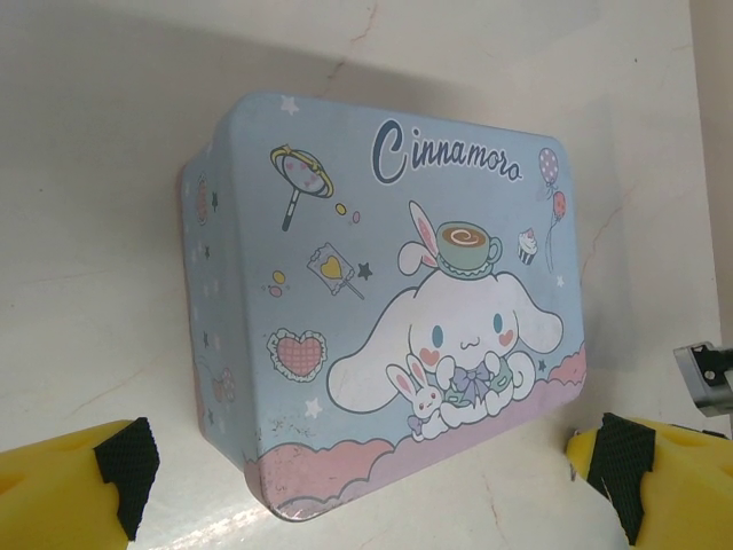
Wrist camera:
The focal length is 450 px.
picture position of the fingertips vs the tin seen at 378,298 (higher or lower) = lower
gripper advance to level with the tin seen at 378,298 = 61mm
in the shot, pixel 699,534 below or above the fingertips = below
